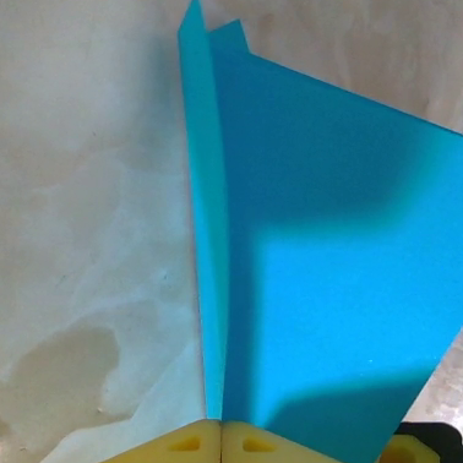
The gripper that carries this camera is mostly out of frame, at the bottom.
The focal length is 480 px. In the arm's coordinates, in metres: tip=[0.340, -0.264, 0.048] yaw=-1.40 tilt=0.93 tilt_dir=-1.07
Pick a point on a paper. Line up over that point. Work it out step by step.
Paper: pixel (346, 189)
Going straight down, the gripper lands at: (116, 399)
Error right in the picture ~ 0.050 m
Error up in the picture ~ 0.048 m
Picture right, in the arm's axes = (cos(yaw), sin(yaw)) = (cos(-1.40), sin(-1.40)) = (0.170, -0.985)
Picture up, in the arm's axes = (-sin(yaw), cos(yaw)) = (0.985, 0.170)
Move = error right * picture right + error up * picture up = 0.050 * (0.170, -0.985) + 0.048 * (0.985, 0.170) = (0.056, -0.041) m
Goal = tip + move = (0.340, -0.264) + (0.056, -0.041) = (0.396, -0.305) m
Distance to move = sqrt(0.056**2 + (-0.041)**2) = 0.069 m
Lined up to begin with (within 0.02 m)? 0.069 >= 0.02, so no
